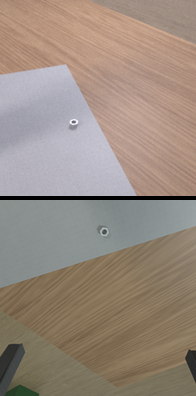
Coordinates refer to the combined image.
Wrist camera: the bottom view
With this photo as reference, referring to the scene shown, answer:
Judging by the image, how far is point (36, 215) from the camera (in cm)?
28.0

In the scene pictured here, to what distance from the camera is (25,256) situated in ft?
1.05

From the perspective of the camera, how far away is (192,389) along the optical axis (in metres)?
2.27

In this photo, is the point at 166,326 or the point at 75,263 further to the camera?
the point at 166,326

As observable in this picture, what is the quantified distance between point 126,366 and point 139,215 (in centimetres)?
40.8

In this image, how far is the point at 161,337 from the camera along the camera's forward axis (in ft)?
1.42

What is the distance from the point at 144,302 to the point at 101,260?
131 millimetres

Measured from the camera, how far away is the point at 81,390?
241.3cm

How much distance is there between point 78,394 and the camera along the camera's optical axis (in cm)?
247.9

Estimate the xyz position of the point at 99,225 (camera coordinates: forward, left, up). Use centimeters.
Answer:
(28.5, -0.3, 11.7)

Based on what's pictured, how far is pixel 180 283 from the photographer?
34.2 centimetres

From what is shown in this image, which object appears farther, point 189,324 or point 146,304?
point 189,324

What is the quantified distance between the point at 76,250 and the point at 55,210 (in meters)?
0.07

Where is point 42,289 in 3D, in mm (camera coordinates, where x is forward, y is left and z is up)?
(364, 116, 18)

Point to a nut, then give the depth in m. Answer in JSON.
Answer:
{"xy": [102, 233], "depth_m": 0.286}

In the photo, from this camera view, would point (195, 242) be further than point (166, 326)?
No

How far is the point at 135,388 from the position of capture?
2.32 m

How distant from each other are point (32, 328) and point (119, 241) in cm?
29.8
